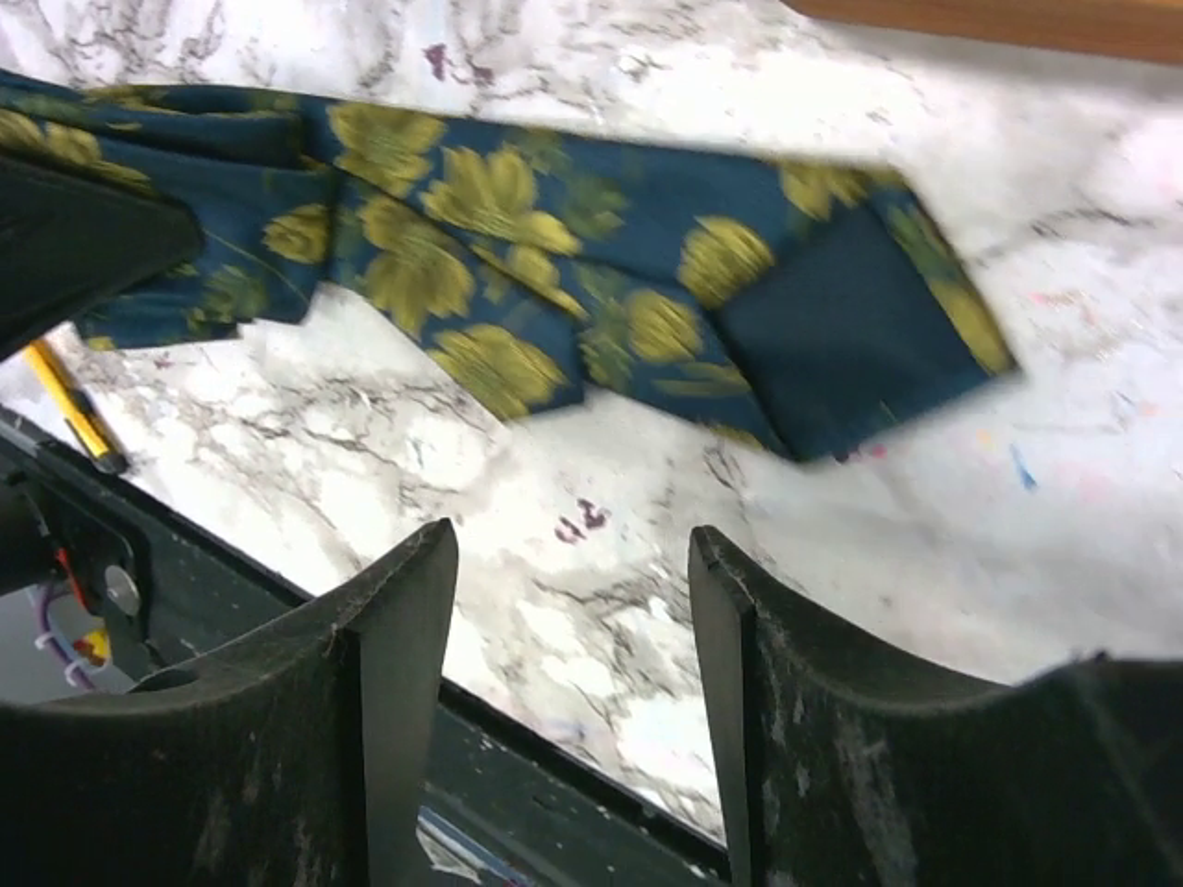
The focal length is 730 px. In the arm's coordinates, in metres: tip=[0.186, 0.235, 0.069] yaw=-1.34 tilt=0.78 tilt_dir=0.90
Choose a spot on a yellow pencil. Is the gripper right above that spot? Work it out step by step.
Yellow pencil: at (80, 414)
Spot straight below the gripper: (688, 469)
Gap right in the image ~ -0.319 m
Gap up in the image ~ -0.017 m, ignoring height (the point only appears above the landing spot because of the viewpoint)
Image right, in the arm's axes = (cos(yaw), sin(yaw)) = (cos(-1.34), sin(-1.34)) = (0.229, -0.973)
Image up, in the arm's axes = (-sin(yaw), cos(yaw)) = (0.973, 0.229)
Move = gap right * image right + gap up * image up = -0.319 * (0.229, -0.973) + (-0.017) * (0.973, 0.229) = (-0.090, 0.306) m
Goal = tip + move = (0.186, 0.235) + (-0.090, 0.306) = (0.096, 0.541) m
Length of the move = sqrt((-0.090)**2 + 0.306**2) = 0.319 m
Lined up (within 0.02 m)? 0.319 >= 0.02, so no
